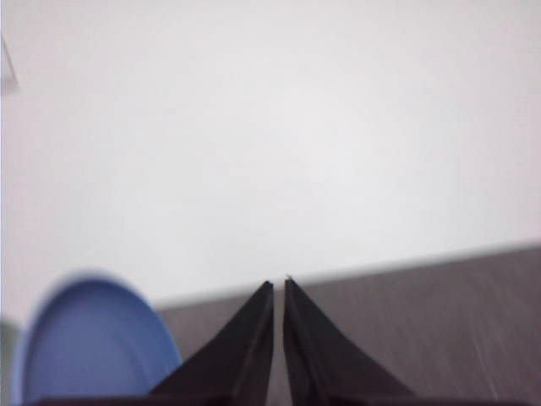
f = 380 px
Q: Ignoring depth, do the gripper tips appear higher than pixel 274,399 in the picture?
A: Yes
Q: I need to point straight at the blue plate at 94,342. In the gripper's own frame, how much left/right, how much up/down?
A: 0.165 m left; 0.171 m down
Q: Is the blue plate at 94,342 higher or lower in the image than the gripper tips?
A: Lower
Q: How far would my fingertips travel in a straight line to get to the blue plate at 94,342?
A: Approx. 0.293 m
